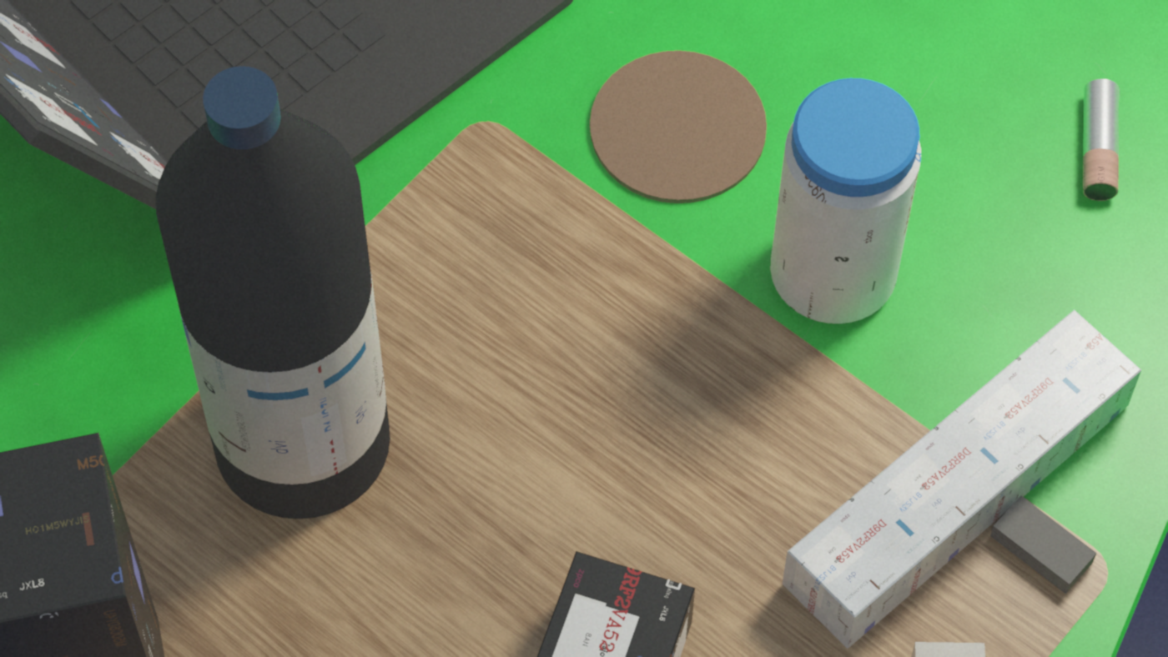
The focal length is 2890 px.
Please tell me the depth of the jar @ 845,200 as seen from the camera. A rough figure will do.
The depth is 4 feet.

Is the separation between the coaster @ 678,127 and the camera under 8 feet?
yes

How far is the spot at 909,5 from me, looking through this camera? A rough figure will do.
5 feet.

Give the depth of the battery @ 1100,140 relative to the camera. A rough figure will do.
Around 5 feet.

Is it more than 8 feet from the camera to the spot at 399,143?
no

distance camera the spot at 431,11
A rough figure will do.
That's 5 feet.

